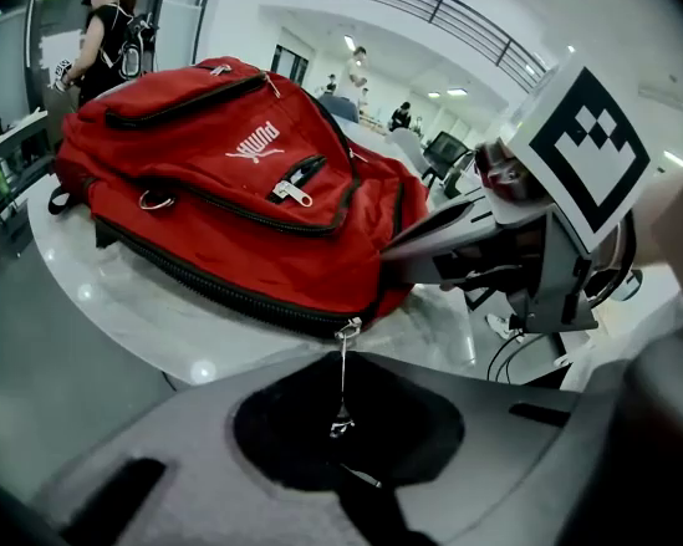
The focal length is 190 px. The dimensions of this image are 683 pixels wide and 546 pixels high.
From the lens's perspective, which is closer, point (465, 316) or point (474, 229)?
point (474, 229)

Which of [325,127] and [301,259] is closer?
[301,259]

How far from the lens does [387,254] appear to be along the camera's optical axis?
0.15 m

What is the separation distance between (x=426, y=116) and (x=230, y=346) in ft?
18.97

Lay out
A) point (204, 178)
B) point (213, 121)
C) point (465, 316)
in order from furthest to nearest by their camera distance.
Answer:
point (465, 316)
point (213, 121)
point (204, 178)

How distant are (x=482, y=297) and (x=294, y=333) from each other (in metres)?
1.95

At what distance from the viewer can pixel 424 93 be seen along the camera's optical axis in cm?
324.9

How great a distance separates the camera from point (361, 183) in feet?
0.86

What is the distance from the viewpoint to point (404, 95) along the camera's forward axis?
10.999 feet

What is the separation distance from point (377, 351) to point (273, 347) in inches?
3.01

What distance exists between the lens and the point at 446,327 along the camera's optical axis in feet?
0.57

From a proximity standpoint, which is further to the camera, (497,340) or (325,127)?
(497,340)

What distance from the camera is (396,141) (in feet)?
4.26

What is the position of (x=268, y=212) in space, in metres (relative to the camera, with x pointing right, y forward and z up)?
(-0.057, 0.136, 0.047)

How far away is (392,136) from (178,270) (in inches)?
66.83

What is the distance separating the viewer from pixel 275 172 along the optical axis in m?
0.17

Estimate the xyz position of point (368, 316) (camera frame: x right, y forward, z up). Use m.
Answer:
(0.020, 0.139, -0.033)

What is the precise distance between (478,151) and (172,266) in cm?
21.9

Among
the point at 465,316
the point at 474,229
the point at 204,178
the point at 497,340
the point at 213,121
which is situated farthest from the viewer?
the point at 497,340

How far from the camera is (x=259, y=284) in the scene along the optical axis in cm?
11.6

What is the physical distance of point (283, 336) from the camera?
119 mm

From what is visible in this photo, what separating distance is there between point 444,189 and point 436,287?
3.66 meters

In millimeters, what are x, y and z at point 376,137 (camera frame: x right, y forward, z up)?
(158, 715, 604)
